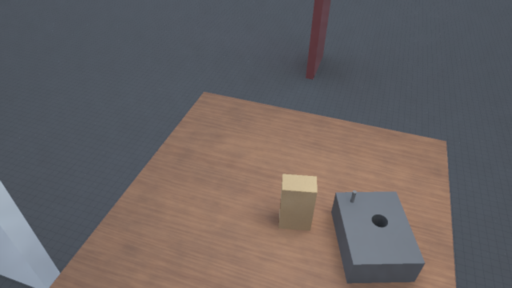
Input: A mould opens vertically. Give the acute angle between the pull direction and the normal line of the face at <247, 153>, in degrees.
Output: 0
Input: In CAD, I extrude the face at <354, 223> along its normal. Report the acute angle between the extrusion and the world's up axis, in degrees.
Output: 0
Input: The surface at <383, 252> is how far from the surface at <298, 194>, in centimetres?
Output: 19.3
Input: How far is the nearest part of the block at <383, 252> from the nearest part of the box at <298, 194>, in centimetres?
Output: 5.0
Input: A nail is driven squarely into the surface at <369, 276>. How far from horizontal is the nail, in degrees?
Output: 0
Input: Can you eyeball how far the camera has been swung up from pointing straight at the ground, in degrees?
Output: 48
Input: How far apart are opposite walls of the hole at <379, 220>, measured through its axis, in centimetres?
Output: 3.3
